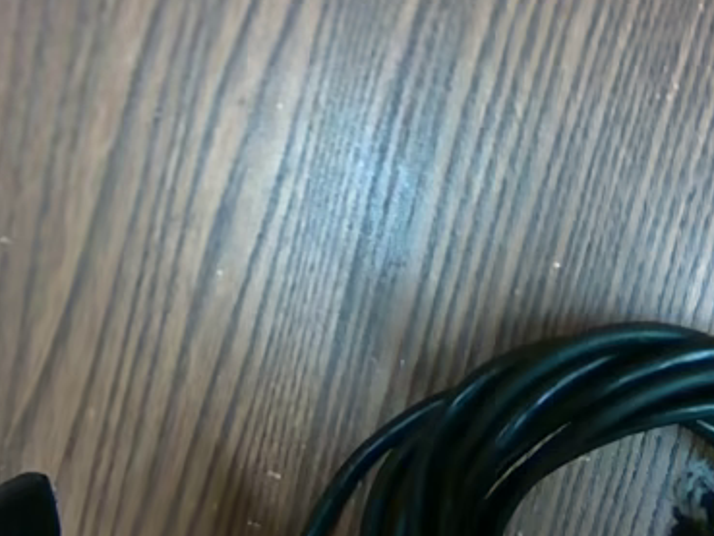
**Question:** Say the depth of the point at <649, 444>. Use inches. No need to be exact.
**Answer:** about 5 in

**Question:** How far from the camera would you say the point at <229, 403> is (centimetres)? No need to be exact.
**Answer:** about 15 cm

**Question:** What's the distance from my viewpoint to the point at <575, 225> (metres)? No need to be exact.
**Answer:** about 0.14 m

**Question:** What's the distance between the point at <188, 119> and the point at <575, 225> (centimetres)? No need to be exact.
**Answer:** about 9 cm

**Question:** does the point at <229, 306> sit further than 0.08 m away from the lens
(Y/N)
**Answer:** Y

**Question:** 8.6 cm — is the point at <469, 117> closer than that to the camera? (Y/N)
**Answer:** N

